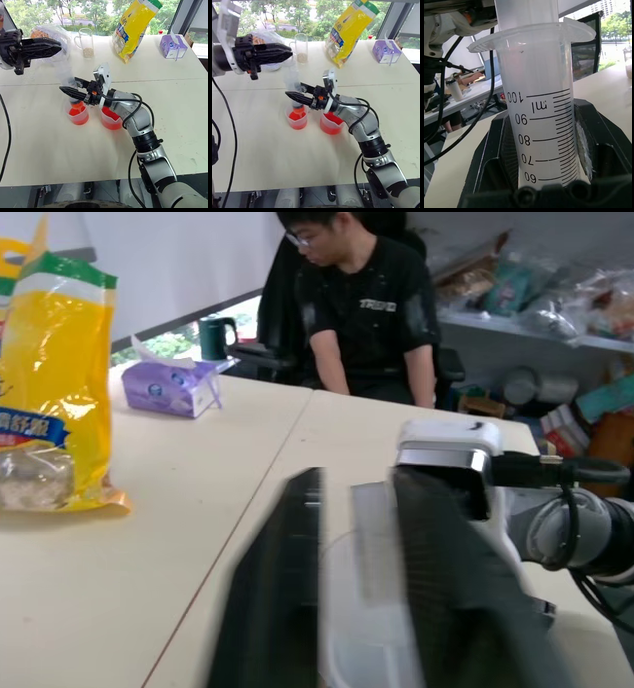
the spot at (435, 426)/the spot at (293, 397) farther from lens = the spot at (293, 397)
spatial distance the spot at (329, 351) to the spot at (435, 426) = 92.7 cm
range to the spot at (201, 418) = 64.8 cm
